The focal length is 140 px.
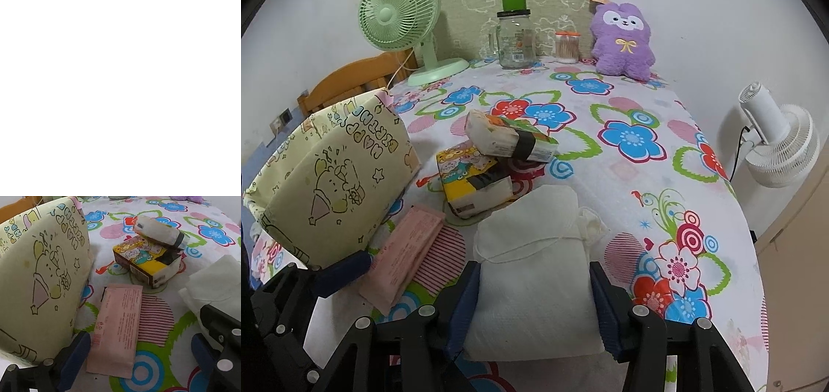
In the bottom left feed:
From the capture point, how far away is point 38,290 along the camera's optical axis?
8.0 cm

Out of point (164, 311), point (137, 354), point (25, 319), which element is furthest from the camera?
point (164, 311)

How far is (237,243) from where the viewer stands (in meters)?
0.204

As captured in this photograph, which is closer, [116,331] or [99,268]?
[116,331]

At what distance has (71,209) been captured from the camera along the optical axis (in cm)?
11.9

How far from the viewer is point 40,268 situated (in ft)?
0.269

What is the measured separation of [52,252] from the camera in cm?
9.5

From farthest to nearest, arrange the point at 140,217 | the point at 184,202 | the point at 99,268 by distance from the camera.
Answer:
the point at 184,202 → the point at 99,268 → the point at 140,217

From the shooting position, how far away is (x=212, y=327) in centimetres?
7.8

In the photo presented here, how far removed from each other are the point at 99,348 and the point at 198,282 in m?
0.106

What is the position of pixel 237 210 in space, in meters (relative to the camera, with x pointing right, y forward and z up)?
(0.579, 0.461, 0.439)

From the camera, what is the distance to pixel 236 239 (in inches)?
8.39

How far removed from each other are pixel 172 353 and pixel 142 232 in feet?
0.460

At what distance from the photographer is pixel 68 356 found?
0.080 m

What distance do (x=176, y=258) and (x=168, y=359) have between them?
0.355ft

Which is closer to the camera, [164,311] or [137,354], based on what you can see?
[137,354]

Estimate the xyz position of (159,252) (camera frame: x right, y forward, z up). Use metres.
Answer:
(0.045, 0.161, 0.049)

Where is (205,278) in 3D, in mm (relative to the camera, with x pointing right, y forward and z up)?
(74, 111, 14)

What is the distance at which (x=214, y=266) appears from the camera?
10.8 centimetres

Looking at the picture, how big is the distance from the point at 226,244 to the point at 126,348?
9.77 inches

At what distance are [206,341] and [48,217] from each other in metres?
0.142

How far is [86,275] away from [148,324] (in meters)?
0.091
